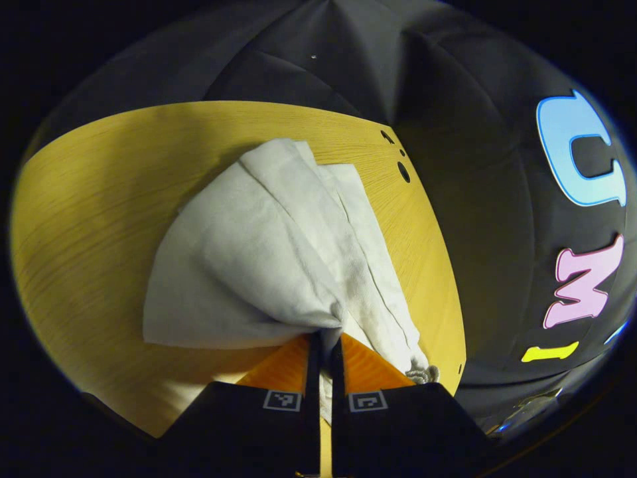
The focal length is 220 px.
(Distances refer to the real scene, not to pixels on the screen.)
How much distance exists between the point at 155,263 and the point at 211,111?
0.436ft

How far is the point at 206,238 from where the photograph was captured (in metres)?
0.111

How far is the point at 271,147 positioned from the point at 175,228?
9.8 centimetres

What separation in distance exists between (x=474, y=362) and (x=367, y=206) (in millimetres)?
1156

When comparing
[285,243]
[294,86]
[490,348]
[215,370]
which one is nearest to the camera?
[215,370]

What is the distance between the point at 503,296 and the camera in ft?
1.536

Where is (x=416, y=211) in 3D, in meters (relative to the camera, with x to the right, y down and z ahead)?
(0.205, -0.067, 0.409)

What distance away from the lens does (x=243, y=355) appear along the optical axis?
0.105m

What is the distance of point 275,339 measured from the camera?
11.3 centimetres

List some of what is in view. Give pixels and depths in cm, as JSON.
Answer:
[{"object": "trousers", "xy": [261, 265], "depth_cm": 12.4}]

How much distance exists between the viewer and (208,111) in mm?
121

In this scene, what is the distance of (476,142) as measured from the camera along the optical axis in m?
0.346

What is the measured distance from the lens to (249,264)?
0.121 metres

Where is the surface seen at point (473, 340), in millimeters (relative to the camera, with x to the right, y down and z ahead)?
(682, 508, 652)

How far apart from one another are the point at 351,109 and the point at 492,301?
828mm

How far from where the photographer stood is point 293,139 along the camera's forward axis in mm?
183

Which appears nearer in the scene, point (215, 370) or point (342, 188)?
point (215, 370)
